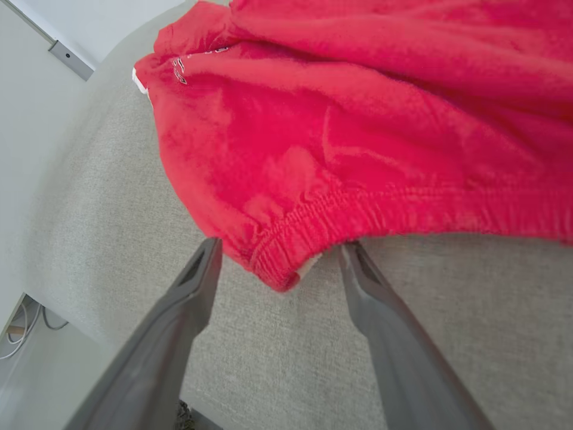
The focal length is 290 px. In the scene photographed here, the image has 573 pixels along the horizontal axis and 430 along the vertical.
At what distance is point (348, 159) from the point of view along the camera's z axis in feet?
0.407

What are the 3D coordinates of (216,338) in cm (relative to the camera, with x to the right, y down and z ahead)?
(-3.6, 6.4, 15.2)

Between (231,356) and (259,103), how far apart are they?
0.135 m

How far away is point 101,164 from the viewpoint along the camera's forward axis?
0.279 metres

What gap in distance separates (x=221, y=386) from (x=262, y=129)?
13.2 centimetres

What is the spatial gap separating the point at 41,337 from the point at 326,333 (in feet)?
3.446

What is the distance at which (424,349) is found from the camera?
64mm

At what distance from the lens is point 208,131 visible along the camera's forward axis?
0.176m

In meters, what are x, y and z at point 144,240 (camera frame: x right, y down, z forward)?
(-0.100, 0.018, 0.207)

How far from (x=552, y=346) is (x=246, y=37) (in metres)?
0.212

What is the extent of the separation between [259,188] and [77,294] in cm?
20.1

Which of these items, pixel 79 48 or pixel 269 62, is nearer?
pixel 269 62

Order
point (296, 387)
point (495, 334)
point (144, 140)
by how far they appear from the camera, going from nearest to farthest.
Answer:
point (495, 334) < point (296, 387) < point (144, 140)

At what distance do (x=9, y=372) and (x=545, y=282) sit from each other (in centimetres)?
123.6

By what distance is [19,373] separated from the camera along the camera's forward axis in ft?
2.692

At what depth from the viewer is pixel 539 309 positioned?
90mm

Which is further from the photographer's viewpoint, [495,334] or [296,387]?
[296,387]

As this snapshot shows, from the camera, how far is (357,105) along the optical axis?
0.125 metres

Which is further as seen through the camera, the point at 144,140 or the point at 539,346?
the point at 144,140

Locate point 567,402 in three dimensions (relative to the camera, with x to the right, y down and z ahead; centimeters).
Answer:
(8.1, 5.4, 7.9)

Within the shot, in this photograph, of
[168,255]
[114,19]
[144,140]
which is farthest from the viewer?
[114,19]

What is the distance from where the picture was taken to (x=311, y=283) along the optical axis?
0.134 m

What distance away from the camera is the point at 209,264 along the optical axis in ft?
0.304
